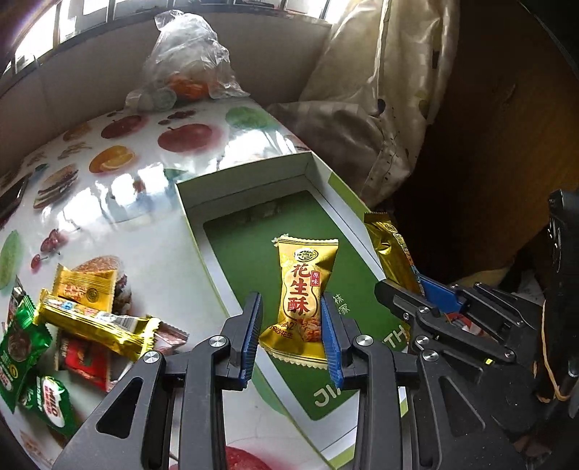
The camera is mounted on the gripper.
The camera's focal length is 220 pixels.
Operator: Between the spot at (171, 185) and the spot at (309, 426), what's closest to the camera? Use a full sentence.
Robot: In this photo, of the spot at (171, 185) and the spot at (309, 426), the one closer to the camera is the spot at (309, 426).
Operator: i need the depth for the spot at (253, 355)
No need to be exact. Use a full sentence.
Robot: The spot at (253, 355) appears at a camera distance of 8 centimeters.
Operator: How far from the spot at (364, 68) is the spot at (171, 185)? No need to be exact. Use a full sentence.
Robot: From the spot at (171, 185) to the spot at (364, 68) it is 60 centimeters.
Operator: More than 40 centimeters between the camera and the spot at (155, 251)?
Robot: no
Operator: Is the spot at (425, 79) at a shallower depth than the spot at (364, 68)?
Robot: yes
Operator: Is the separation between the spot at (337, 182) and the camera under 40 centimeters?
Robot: yes
